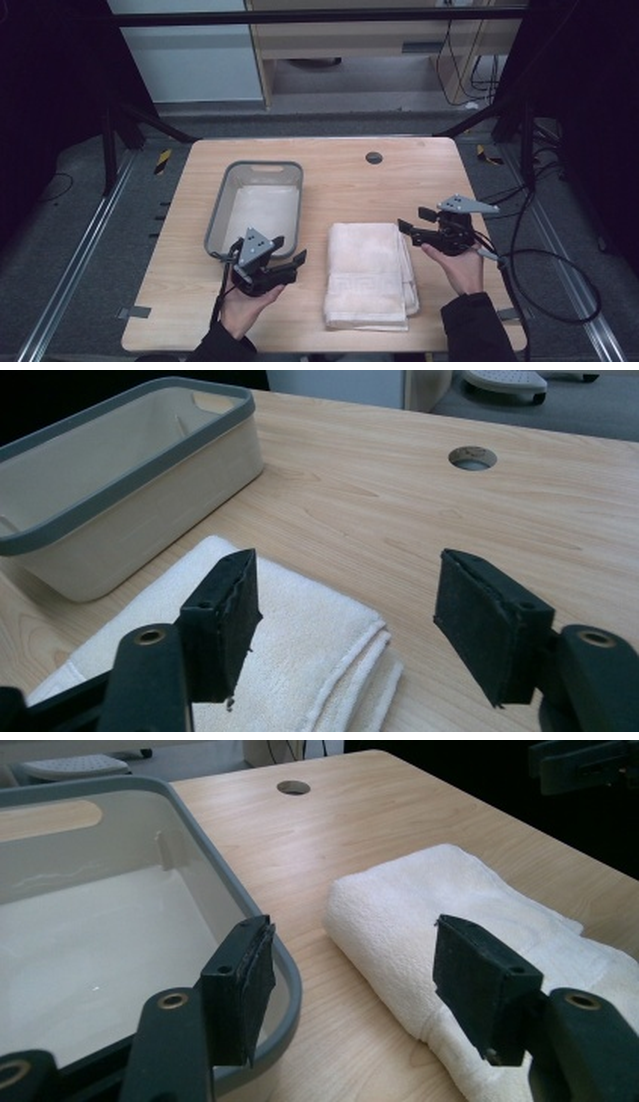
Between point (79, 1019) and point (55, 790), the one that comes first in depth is point (79, 1019).
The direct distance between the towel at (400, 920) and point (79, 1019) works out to 222 millimeters.
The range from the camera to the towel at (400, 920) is 226 millimeters.
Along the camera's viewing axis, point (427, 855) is 295 millimeters out.
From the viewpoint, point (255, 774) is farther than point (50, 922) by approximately 240 millimeters.
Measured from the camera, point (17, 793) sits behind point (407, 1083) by 34 millimeters.
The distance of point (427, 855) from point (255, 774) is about 331 millimeters.
